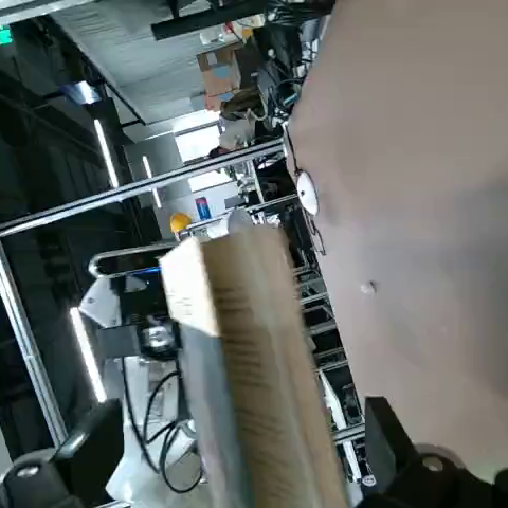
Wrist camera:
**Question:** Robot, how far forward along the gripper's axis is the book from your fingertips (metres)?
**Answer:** 0.039 meters

